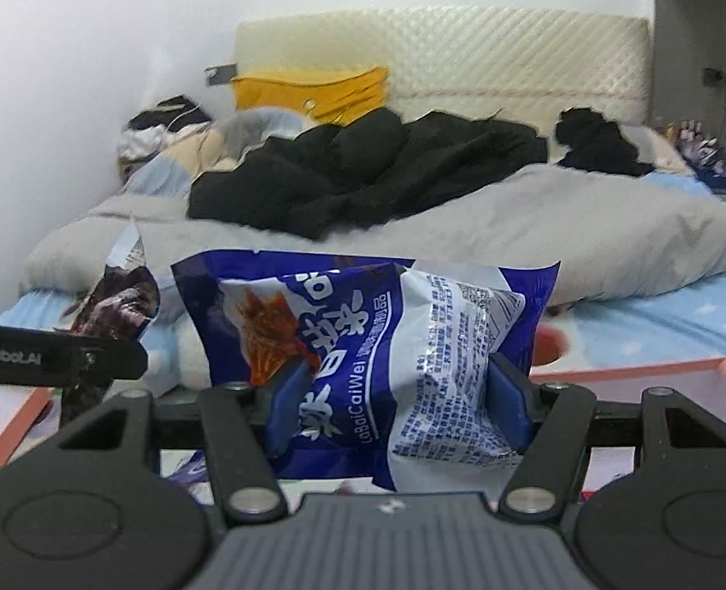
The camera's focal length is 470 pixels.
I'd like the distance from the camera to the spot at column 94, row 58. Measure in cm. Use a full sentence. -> The spot at column 94, row 58 sits 150.3 centimetres from the camera.
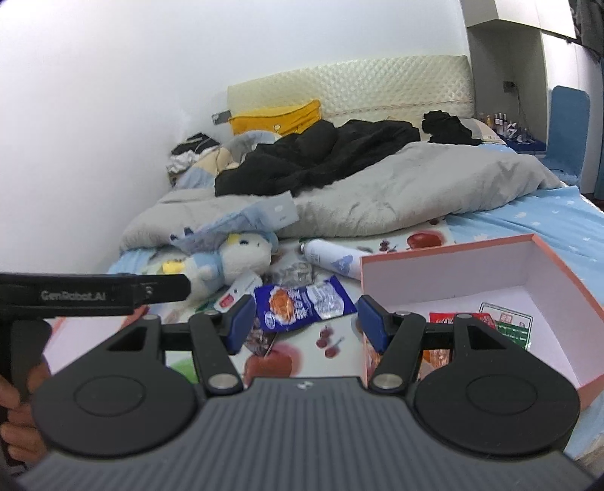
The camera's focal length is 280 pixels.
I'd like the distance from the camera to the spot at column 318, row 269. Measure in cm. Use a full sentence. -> The spot at column 318, row 269 sits 63.1 centimetres from the camera.
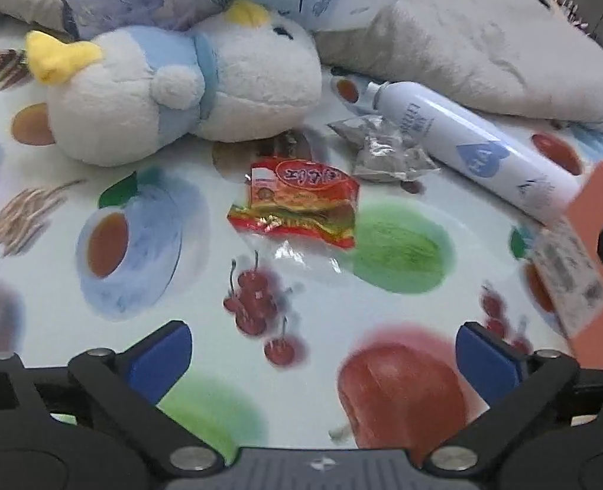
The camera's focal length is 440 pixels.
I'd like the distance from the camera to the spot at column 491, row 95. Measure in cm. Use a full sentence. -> The spot at column 491, row 95 sits 50.5 centimetres from the camera.
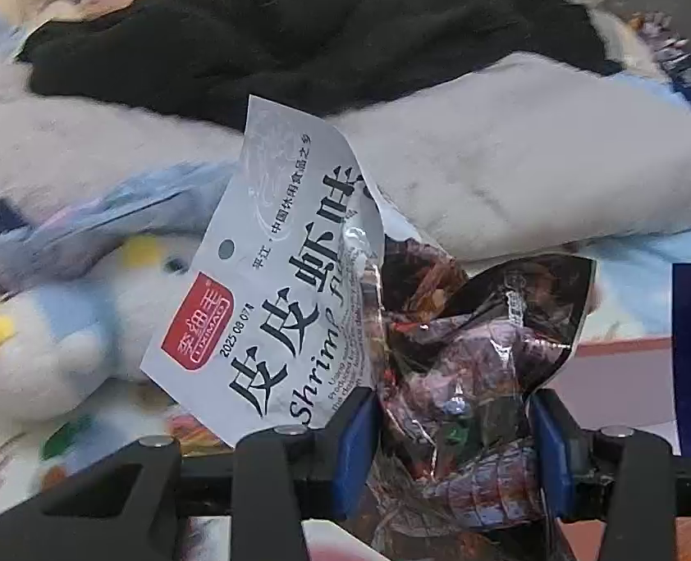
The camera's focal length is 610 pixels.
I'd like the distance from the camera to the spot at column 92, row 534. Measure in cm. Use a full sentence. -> The spot at column 92, row 534 sits 6.9 centimetres from the camera.
